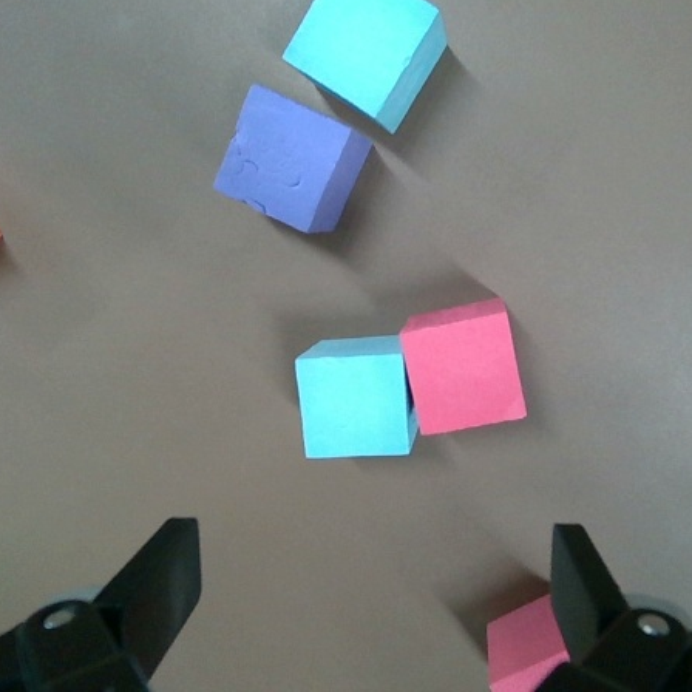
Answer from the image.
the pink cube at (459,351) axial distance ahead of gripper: 162 mm
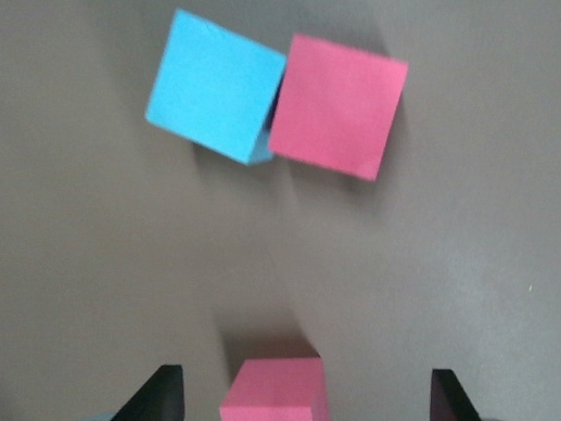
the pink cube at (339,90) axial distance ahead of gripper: 57 mm
